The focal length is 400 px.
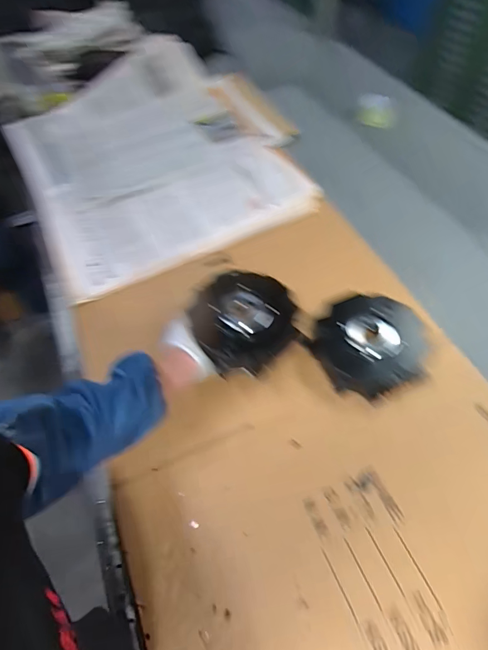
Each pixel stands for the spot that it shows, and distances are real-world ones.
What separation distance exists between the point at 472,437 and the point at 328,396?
21.5cm

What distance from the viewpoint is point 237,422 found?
23.64 inches

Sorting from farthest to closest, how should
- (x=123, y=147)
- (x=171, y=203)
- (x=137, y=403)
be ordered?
(x=123, y=147) → (x=171, y=203) → (x=137, y=403)

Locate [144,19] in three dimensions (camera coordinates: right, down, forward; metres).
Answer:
(-0.352, -1.083, 1.402)

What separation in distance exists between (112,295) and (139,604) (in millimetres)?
499

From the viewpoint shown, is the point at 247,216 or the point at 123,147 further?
the point at 123,147

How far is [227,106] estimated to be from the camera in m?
1.024

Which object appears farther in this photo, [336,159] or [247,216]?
[336,159]

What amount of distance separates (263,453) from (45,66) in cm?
127.1

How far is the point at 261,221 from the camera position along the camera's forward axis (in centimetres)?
85.5

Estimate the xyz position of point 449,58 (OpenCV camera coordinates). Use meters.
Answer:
(0.564, -0.732, 1.084)

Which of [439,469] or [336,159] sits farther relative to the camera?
[336,159]

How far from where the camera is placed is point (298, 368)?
0.619 metres

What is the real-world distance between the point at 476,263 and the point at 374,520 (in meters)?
0.670

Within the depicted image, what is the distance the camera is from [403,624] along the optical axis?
460 millimetres

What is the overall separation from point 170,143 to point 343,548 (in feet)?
3.064

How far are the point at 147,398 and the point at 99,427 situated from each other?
0.201ft

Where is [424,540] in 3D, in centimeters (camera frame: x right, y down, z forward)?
(24.2, 28.9, 53.1)

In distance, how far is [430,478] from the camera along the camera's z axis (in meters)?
0.569

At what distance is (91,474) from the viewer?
569 millimetres

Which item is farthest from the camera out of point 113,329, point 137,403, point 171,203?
point 171,203

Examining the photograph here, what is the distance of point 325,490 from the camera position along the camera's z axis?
545 millimetres

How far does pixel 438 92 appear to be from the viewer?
1.169 m
